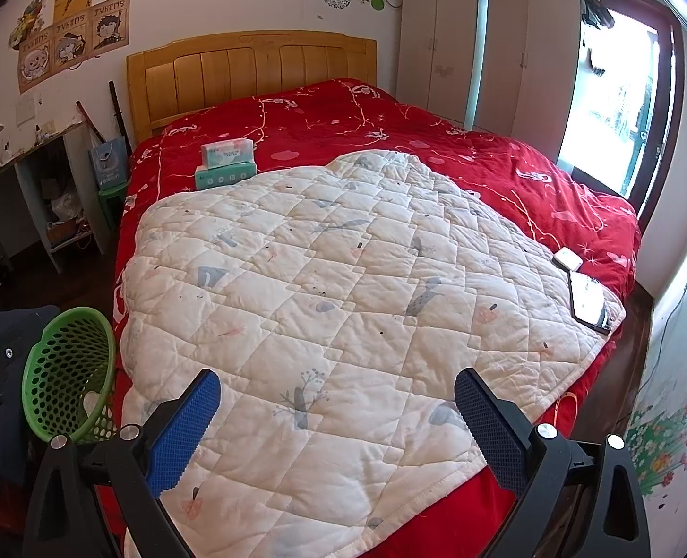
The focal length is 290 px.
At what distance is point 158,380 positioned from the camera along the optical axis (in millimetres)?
236

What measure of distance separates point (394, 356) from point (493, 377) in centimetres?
11.0

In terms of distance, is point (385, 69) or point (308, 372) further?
point (385, 69)

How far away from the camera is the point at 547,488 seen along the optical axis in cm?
3.9

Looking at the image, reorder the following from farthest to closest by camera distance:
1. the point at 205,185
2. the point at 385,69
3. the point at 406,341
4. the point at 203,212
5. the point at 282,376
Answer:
the point at 385,69
the point at 205,185
the point at 203,212
the point at 406,341
the point at 282,376

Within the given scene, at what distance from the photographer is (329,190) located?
0.602 metres

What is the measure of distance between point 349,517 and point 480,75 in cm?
229.7

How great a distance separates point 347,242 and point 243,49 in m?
1.751

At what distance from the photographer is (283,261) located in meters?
0.408

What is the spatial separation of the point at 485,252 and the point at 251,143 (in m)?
0.576

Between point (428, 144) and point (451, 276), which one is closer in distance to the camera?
point (451, 276)

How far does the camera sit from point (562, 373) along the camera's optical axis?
24.4 cm

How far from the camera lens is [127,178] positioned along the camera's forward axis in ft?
4.369

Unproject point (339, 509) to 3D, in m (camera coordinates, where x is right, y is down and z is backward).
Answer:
(-0.002, 0.162, -0.158)

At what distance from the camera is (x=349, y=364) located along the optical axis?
0.902 ft

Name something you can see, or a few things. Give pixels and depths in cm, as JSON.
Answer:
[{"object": "white quilt", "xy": [360, 290], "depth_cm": 36.8}, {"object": "bed", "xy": [478, 167], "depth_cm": 92.2}]

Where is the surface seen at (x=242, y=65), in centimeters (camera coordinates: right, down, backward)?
(-61.6, -134.7, -138.4)

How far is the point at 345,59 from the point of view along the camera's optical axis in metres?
1.688
